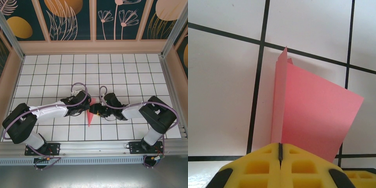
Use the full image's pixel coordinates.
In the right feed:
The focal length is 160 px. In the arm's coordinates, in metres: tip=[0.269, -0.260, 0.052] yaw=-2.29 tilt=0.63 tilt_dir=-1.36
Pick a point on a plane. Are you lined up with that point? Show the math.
Plane: at (310, 117)
Where the gripper would land, going straight down: (259, 135)
Offset right in the image ≈ 0.039 m
Offset up in the image ≈ 0.016 m
Image right, in the arm's axes = (cos(yaw), sin(yaw)) = (cos(-2.29), sin(-2.29)) = (-0.659, -0.752)
Image up, in the arm's axes = (-sin(yaw), cos(yaw)) = (0.752, -0.659)
Move = offset right · image right + offset up · image up = 0.039 · (-0.659, -0.752) + 0.016 · (0.752, -0.659) = (-0.014, -0.040) m
Goal = tip + move = (0.269, -0.260) + (-0.014, -0.040) = (0.255, -0.300) m
Length of the move = √((-0.014)² + (-0.040)²) = 0.042 m
Lined up (within 0.02 m)? 0.042 ≥ 0.02, so no
